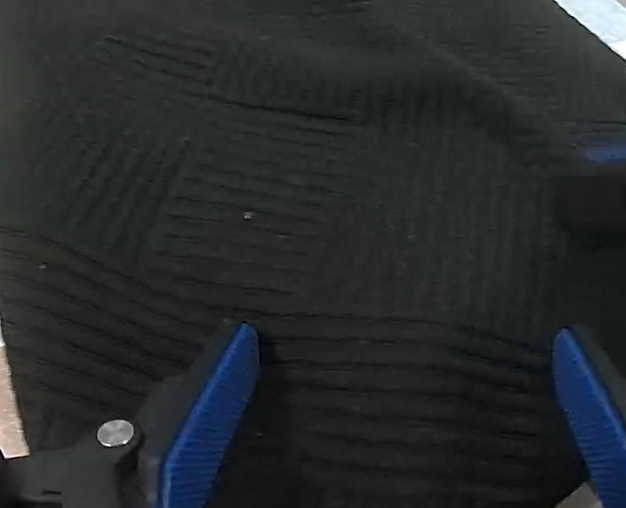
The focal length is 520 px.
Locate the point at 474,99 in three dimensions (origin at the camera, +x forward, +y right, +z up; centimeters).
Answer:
(19.2, 6.3, 6.1)

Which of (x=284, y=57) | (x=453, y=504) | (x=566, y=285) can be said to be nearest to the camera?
(x=453, y=504)

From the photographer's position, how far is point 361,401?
127 millimetres

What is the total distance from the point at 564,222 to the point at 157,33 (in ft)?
0.667

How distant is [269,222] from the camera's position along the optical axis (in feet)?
0.564

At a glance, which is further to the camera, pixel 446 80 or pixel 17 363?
pixel 446 80

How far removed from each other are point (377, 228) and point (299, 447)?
0.074 meters

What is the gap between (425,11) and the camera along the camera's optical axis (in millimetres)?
262

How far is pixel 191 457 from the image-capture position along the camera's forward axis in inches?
3.17

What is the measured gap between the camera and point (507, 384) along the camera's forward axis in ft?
0.422

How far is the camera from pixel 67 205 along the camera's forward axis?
158 millimetres

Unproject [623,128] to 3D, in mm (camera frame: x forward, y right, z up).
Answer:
(206, 143, 57)

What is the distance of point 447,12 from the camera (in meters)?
0.262

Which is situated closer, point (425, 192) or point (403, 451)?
point (403, 451)

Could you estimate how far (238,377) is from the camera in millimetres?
107

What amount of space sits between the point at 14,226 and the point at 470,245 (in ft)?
0.490

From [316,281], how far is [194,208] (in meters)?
0.048

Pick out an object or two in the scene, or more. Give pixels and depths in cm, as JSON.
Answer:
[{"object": "black knitted garment", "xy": [294, 136], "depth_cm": 19.5}]
